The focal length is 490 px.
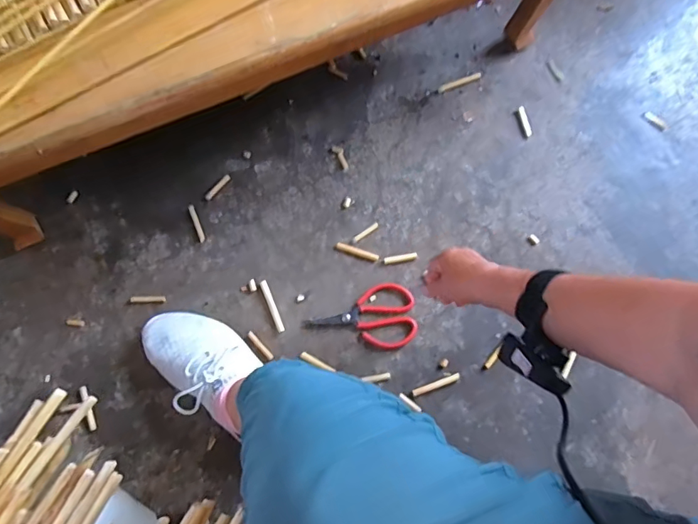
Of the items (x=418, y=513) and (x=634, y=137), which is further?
(x=634, y=137)

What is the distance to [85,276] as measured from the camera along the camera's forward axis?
0.715 meters

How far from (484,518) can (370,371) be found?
0.460 meters

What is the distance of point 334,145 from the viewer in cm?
79.9

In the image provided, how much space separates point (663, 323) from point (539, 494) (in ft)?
0.481

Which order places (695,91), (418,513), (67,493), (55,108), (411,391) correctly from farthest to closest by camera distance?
(695,91)
(411,391)
(55,108)
(67,493)
(418,513)

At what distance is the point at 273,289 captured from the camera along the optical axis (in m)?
0.725

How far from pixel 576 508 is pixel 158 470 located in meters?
0.555

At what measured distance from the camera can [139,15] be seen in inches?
21.62

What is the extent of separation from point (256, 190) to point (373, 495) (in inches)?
23.92

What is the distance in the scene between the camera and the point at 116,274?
72.2cm

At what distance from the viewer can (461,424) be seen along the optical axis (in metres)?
0.683

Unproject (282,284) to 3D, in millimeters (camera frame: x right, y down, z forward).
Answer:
(-98, 34, 727)

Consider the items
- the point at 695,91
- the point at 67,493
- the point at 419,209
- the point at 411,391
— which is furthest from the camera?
the point at 695,91

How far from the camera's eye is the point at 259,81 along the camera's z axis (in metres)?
0.562

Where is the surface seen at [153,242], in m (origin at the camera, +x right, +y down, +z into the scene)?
(-0.294, -0.029, 0.741)

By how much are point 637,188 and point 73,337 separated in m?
0.896

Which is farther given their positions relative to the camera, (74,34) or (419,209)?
(419,209)

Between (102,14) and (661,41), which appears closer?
(102,14)

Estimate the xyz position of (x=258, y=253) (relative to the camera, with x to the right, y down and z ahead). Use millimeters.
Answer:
(-137, -13, 742)

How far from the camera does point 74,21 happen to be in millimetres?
538

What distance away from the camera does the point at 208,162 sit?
796 millimetres

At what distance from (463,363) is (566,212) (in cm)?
30.2
